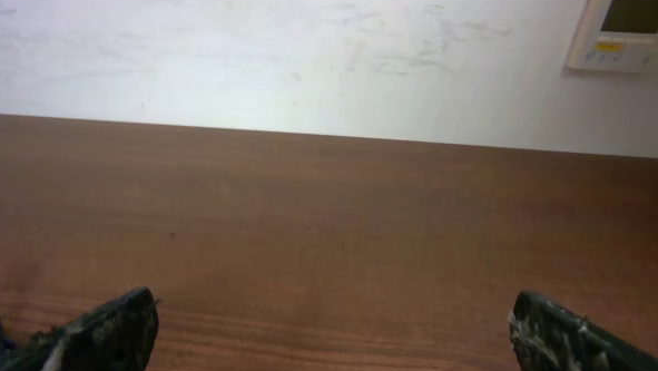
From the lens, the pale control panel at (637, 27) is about 0.499m away.
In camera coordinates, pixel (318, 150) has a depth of 0.576m.
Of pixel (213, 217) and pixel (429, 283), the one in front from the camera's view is pixel (429, 283).
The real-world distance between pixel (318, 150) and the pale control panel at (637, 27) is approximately 0.489m.
